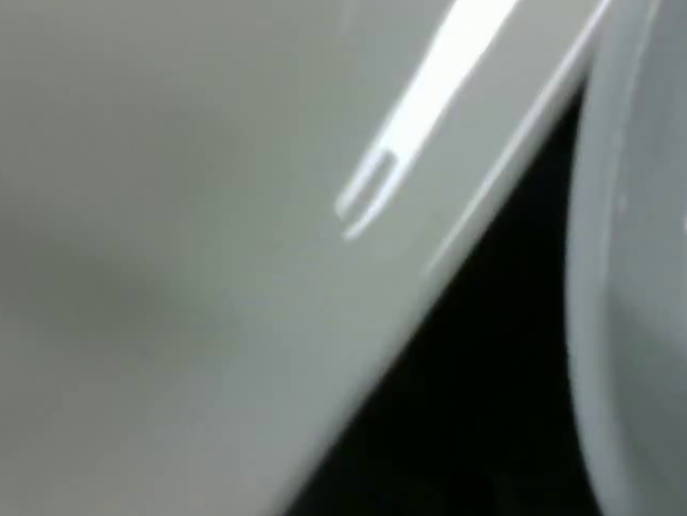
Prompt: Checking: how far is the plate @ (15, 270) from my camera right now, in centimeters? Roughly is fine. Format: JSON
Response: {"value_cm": 12}

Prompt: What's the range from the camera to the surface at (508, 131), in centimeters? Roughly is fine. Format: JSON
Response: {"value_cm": 13}

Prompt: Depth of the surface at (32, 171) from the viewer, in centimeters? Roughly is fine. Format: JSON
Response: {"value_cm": 12}

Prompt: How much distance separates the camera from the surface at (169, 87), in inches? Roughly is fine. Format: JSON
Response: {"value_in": 5}

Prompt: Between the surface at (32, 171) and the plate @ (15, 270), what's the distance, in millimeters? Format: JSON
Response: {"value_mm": 13}

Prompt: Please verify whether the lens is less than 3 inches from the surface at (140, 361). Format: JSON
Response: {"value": false}

